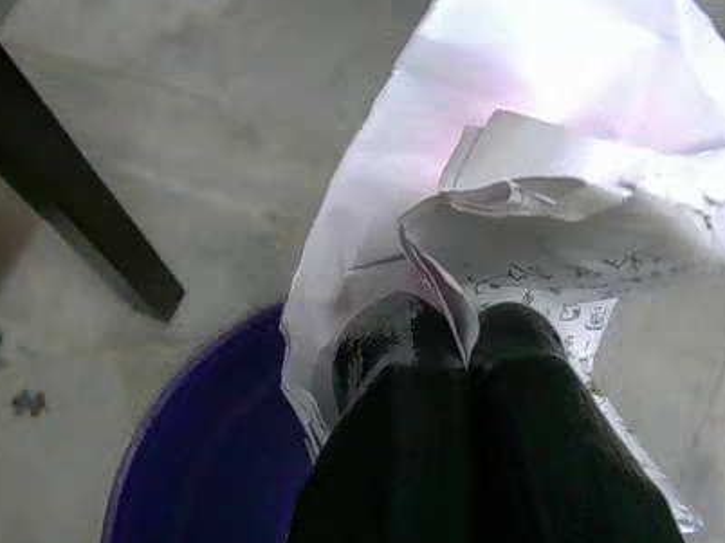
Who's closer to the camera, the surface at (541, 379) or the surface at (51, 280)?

The surface at (541, 379).

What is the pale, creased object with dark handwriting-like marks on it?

It is a piece of crumpled or folded paper.

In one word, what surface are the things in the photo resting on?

Floor

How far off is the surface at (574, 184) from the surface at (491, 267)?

Roughly 1.5 cm.

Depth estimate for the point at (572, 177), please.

Roughly 8.6 cm.

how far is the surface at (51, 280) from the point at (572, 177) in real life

Roughly 73.2 cm.

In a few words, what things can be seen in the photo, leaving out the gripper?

Creased paper, a round container, a dark leg

